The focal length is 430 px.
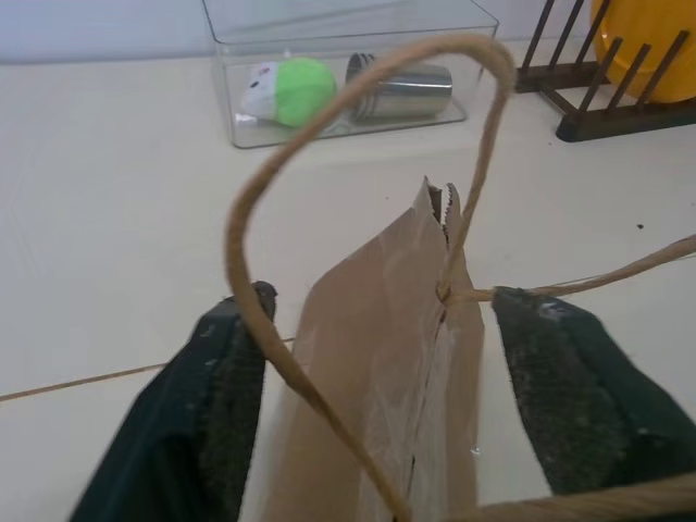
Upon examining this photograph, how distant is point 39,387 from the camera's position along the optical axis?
23.5 cm

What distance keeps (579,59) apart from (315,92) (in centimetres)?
32.2

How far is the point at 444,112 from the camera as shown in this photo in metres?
0.431

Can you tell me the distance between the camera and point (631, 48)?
1.423ft

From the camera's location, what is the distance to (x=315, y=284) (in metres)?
0.273

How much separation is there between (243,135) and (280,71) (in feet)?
0.207

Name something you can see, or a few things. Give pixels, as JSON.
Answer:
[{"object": "cord handle", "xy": [325, 121]}]

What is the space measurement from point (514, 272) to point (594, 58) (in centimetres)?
36.8

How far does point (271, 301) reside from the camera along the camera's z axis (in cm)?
9.1

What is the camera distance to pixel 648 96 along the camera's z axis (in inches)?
16.62

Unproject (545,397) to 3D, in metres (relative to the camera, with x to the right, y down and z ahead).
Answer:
(0.036, 0.024, 0.079)

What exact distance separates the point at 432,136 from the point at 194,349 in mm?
389

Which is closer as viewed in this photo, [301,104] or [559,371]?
[559,371]

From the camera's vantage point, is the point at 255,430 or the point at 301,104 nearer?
the point at 255,430

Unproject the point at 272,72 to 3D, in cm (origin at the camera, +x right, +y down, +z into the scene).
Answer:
(-6.2, -16.0, 35.5)

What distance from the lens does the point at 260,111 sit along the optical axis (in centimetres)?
37.2

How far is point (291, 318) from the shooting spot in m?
0.258
